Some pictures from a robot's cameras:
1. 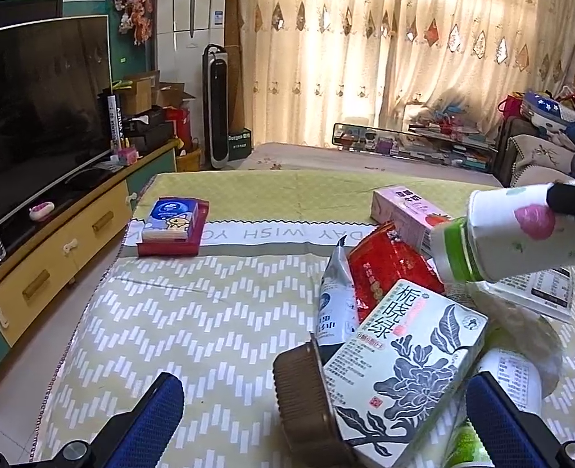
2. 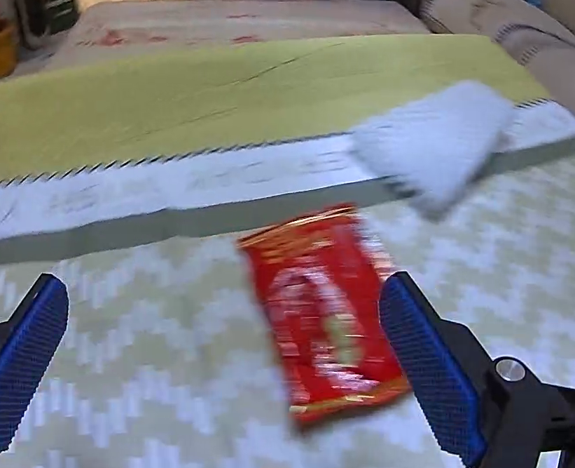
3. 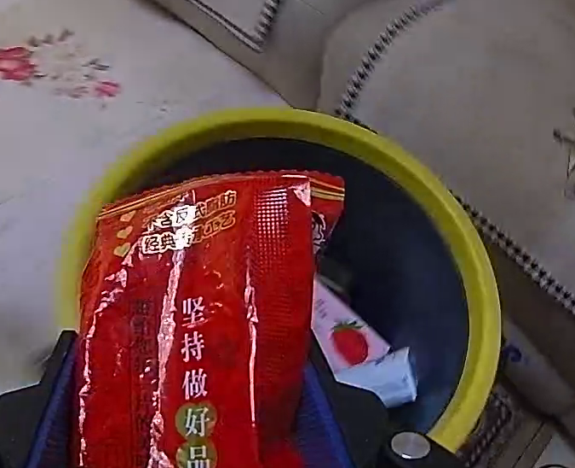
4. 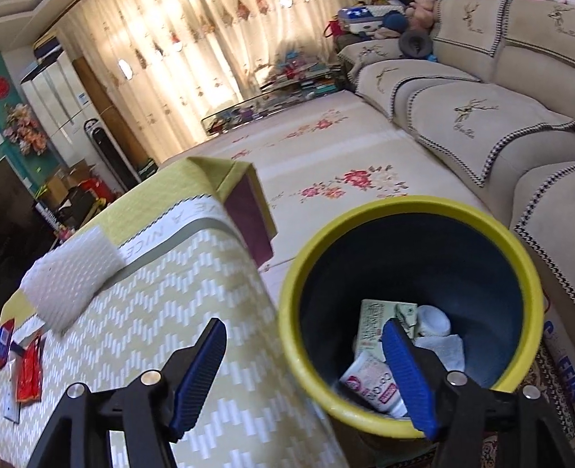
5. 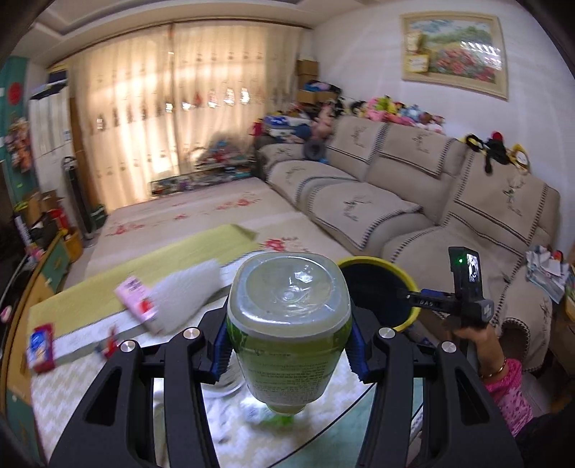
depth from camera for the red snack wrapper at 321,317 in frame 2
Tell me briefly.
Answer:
Depth: 7.3 in.
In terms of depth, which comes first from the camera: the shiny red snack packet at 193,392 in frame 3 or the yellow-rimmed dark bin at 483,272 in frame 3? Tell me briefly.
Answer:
The shiny red snack packet is in front.
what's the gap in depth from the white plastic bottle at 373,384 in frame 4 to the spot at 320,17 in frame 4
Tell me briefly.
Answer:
Roughly 68.5 in farther from the camera.
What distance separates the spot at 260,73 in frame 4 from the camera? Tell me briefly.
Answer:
Roughly 93.7 in from the viewpoint.
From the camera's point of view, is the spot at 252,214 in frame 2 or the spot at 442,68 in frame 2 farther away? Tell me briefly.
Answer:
Looks like the spot at 442,68 in frame 2.
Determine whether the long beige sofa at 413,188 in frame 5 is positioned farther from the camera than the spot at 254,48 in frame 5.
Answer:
No.
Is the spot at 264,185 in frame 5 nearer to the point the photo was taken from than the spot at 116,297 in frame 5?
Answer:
No.
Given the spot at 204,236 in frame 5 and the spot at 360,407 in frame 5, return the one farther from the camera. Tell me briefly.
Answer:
The spot at 204,236 in frame 5 is farther.
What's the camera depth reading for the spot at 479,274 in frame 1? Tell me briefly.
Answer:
It's about 8.5 in away.
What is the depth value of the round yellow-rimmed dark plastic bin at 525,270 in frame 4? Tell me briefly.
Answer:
It's roughly 6.6 in from the lens.
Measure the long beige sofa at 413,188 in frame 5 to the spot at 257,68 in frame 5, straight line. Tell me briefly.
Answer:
Roughly 91.9 in.
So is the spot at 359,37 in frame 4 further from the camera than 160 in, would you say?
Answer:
No.
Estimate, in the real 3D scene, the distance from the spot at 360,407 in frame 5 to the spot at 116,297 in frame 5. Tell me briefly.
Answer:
I get 18.3 in.
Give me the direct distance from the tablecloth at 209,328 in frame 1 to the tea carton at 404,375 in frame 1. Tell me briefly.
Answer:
6.2 in
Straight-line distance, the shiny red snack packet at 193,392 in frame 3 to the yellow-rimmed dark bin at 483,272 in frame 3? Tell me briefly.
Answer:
Best guess: 9.0 in.
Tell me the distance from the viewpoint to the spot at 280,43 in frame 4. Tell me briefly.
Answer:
The camera is 85.7 in from the spot at 280,43 in frame 4.
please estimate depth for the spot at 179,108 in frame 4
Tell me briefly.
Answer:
It's roughly 94.3 in from the lens.
